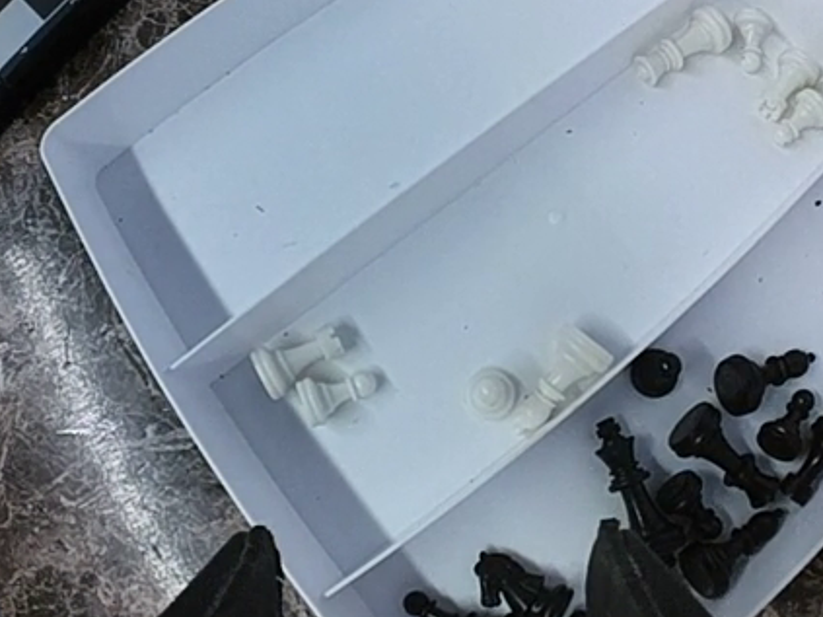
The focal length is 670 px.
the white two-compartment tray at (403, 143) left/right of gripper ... left
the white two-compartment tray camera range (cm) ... 24
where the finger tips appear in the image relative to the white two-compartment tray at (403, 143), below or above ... below
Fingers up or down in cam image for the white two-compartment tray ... up
